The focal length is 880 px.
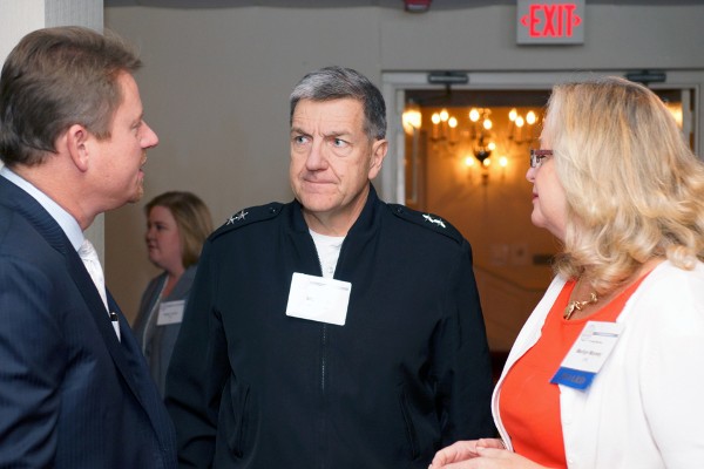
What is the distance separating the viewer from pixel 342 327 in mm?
2271

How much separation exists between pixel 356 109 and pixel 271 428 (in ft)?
2.82

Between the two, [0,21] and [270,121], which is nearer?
[0,21]

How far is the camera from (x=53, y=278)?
158 centimetres

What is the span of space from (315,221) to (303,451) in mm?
616

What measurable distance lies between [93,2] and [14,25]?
43 cm

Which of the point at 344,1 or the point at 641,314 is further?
the point at 344,1

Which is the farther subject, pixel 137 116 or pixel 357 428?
pixel 357 428

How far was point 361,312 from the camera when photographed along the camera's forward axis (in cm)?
230

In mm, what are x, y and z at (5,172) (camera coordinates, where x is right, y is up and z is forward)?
(-692, 123, 1757)

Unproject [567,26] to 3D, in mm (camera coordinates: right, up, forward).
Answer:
(1216, 1176, 4973)

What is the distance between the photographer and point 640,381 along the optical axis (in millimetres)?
1534

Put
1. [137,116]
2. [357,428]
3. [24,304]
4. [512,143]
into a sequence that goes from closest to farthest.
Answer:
[24,304] < [137,116] < [357,428] < [512,143]

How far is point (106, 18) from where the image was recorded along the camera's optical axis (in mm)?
5258

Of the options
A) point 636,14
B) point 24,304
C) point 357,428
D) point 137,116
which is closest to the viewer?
point 24,304

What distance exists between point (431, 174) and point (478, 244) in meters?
1.08

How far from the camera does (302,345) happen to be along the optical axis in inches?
89.2

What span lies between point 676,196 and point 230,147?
3910mm

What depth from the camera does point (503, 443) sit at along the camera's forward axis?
6.39 ft

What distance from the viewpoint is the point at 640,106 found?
5.61 feet

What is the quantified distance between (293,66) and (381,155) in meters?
2.90

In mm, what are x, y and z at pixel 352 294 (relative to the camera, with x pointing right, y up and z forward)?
(2, -159, 2311)

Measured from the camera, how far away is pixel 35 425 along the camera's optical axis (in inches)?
58.8
